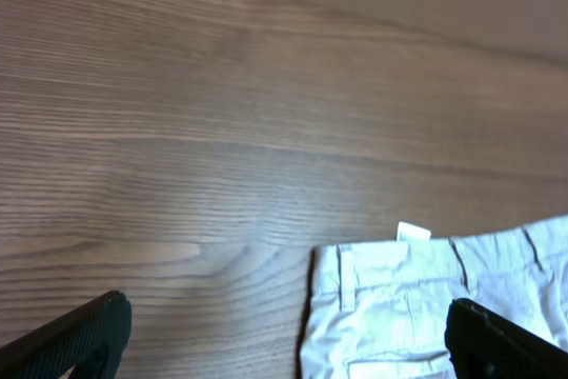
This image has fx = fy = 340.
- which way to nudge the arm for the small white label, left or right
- Right.
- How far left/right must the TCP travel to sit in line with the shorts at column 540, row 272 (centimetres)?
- 27.7cm to the right.
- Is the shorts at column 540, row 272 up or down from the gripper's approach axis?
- Down.
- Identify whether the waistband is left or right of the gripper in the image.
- Right.
